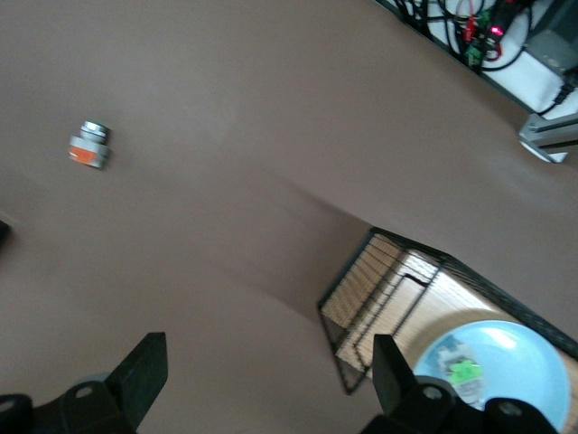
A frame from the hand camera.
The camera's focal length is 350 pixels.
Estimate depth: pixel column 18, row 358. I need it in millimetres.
556 millimetres, roughly.
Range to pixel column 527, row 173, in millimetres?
549 millimetres, roughly.
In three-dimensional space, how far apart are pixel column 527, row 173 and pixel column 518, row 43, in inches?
The distance is about 7.7 inches.
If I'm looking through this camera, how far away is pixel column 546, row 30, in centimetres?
47.9 centimetres or so.
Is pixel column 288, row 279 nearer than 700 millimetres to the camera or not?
yes
